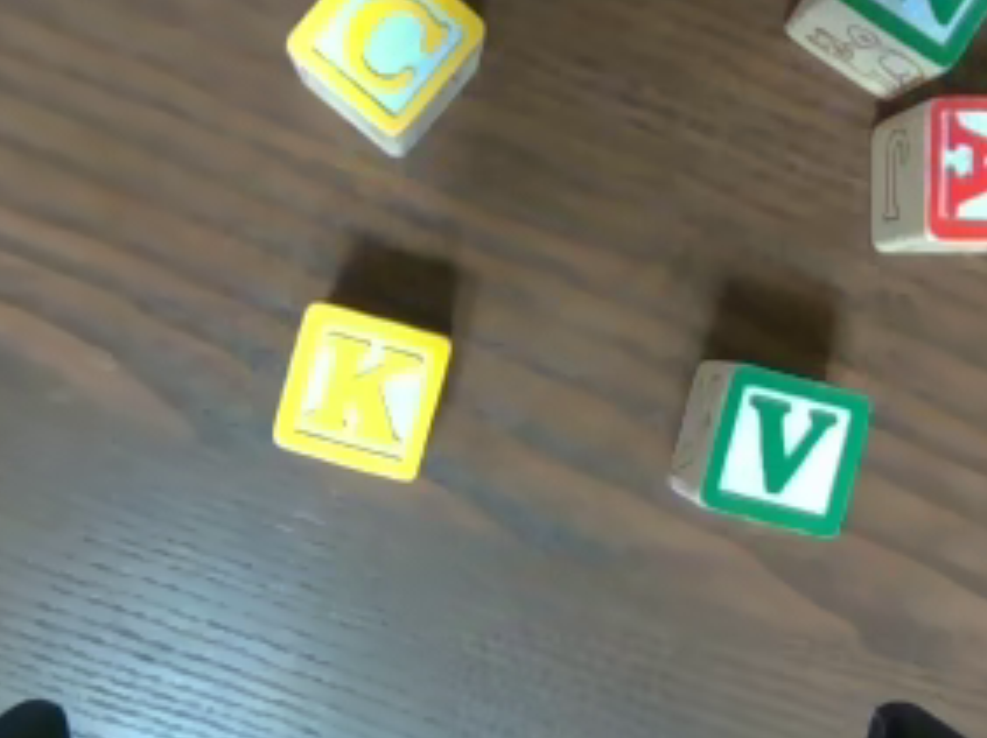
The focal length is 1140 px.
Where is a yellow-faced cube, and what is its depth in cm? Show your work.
Pixel: (365, 379)
Opposite edges: (288, 372), (433, 412)
Apparent span = sqrt((433 - 288)**2 + (412 - 372)**2) = 150 px
True span ~ 3.0 cm
Depth = focal length * true span / apparent span = 1140 * 3.0 / 150 = 22.8 cm
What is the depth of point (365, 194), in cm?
25.8
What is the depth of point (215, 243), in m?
0.257
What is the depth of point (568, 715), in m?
0.261
